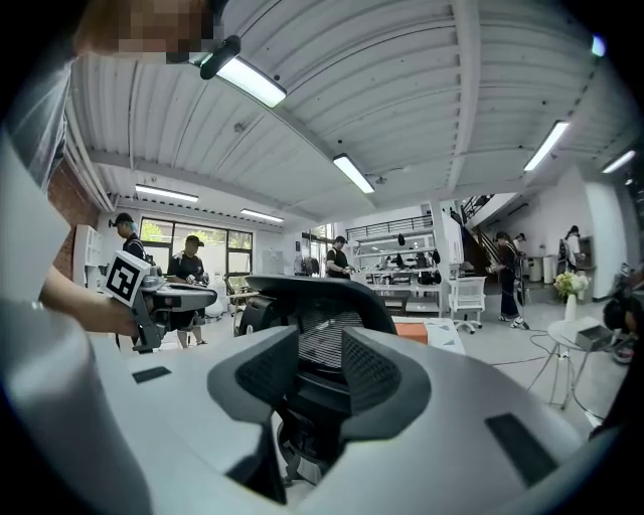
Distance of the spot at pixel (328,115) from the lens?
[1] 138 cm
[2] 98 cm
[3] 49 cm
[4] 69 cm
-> 1
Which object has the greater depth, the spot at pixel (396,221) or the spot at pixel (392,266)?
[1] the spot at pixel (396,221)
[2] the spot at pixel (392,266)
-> 1
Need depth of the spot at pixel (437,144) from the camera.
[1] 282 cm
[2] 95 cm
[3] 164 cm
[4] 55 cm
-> 3
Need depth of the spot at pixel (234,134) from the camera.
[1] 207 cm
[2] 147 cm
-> 2
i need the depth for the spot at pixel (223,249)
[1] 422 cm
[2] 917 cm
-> 1
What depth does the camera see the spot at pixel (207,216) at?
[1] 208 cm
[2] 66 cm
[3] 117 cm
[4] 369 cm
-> 4
